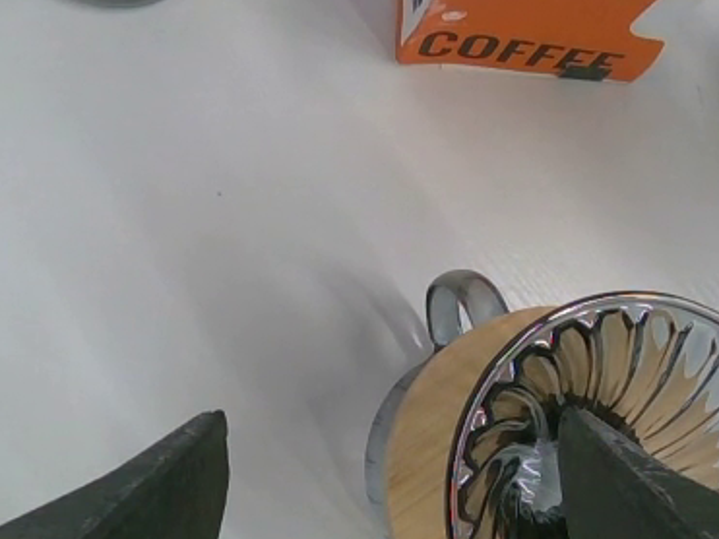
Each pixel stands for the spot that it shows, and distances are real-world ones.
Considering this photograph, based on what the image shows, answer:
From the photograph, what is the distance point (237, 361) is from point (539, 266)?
0.15m

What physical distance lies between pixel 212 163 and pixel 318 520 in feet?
0.56

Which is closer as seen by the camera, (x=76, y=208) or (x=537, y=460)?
(x=537, y=460)

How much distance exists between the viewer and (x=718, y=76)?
40.7cm

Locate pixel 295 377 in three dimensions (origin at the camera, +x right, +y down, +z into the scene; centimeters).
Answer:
(-2.9, 4.9, 34.2)

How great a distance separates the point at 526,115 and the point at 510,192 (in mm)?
42

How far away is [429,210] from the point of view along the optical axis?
0.37m

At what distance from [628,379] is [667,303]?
3.6 centimetres

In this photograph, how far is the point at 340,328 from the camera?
13.77 inches

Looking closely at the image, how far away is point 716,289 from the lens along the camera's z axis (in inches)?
15.00

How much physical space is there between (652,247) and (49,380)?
0.962 ft

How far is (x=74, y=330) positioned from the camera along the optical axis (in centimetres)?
33.4

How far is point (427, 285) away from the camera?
0.36 meters

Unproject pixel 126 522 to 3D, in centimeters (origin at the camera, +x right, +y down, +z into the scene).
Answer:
(-2.9, 3.2, 9.4)

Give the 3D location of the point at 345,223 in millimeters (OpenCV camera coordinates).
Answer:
(-6, -21, 361)

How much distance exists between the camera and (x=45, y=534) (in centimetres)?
8.7

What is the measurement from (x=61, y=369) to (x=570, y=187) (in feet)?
0.84

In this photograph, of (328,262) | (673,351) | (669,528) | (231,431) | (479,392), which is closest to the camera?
(669,528)

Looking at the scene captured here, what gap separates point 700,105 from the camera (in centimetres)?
40.2

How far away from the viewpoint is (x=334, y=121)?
371 millimetres

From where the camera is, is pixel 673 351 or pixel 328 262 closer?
pixel 673 351

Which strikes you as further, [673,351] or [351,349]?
[351,349]

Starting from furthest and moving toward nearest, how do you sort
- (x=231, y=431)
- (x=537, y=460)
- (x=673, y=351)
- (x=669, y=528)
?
1. (x=231, y=431)
2. (x=537, y=460)
3. (x=673, y=351)
4. (x=669, y=528)
